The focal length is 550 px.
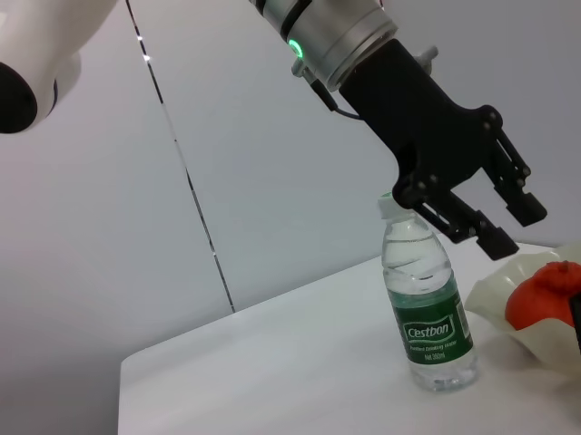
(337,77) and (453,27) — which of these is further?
(453,27)

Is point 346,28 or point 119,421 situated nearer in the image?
point 346,28

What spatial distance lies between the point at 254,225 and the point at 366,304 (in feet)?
0.817

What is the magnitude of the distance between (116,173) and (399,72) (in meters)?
0.581

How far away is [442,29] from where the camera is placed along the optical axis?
80.0 cm

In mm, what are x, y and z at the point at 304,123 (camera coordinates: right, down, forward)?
(13, -158, 907)

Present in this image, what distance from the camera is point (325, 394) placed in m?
0.537

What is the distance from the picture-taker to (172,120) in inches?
33.47

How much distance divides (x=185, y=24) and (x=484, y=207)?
1.759 feet

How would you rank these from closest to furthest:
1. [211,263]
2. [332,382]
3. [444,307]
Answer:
[444,307]
[332,382]
[211,263]

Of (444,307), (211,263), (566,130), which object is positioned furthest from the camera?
(211,263)

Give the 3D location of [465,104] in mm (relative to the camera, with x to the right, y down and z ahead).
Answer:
(248, -169, 814)

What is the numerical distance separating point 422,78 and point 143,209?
1.931 feet

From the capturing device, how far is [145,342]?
0.870 m

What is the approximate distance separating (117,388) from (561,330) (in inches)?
26.82

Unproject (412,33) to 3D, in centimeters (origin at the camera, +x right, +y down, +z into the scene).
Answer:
(18.2, -29.3, 87.2)

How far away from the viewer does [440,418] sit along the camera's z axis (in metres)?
0.443

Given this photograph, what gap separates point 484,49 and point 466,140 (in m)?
0.428

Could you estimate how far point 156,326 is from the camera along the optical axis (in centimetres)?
87.4

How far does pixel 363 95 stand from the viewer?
1.222ft

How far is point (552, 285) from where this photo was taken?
476 mm

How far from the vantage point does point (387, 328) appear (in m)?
0.649
